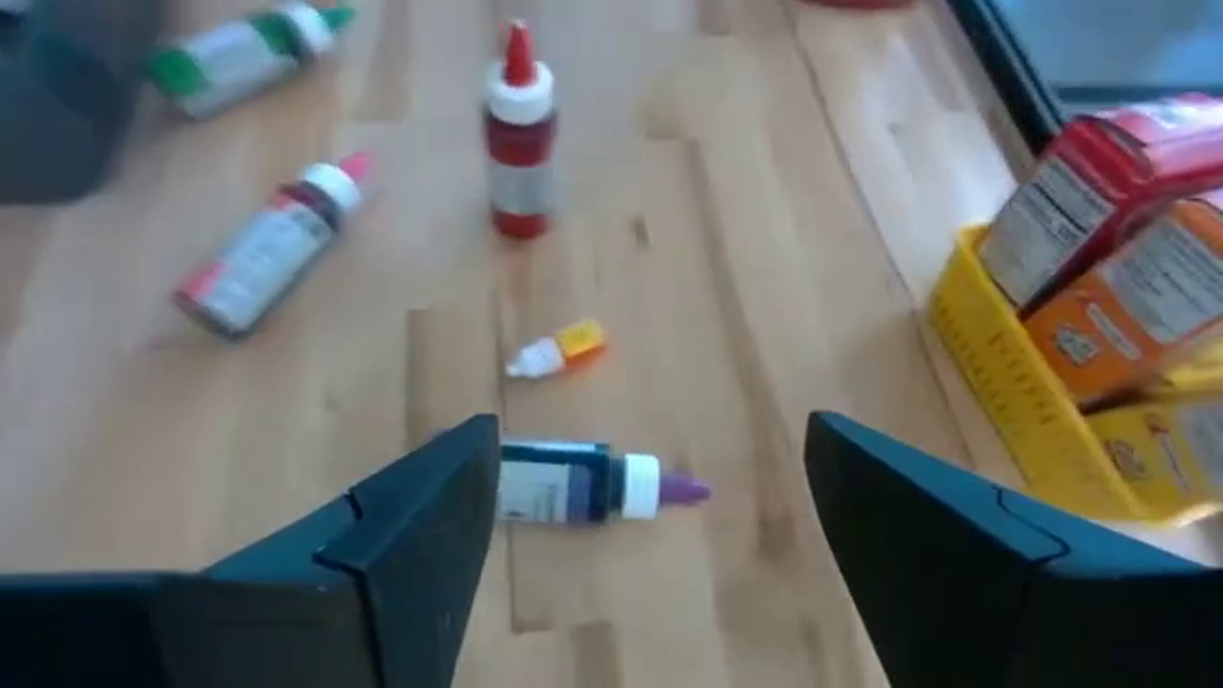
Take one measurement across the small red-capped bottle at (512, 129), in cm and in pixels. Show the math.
True size: about 3.1 cm
Endpoints: (486, 129), (555, 129)
Apparent size = 555 - 486 = 69 px
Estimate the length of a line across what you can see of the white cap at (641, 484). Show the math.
True size: about 2.6 cm
Endpoints: (640, 519), (642, 456)
Apparent size = sqrt((642 - 640)^2 + (519 - 456)^2) = 63 px
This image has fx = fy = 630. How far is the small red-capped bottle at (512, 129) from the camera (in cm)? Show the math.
Distance from the camera = focal length * true size / apparent size = 630 * 3.1 / 69 = 28.3 cm
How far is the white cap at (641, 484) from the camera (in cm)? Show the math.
Distance from the camera = focal length * true size / apparent size = 630 * 2.6 / 63 = 26.0 cm
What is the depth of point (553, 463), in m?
0.254
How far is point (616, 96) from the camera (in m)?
0.398
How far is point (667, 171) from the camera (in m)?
0.375
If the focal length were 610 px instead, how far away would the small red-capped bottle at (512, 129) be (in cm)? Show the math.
Distance from the camera = focal length * true size / apparent size = 610 * 3.1 / 69 = 27.4 cm
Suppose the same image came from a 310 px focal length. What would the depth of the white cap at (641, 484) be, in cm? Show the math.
Distance from the camera = focal length * true size / apparent size = 310 * 2.6 / 63 = 12.8 cm
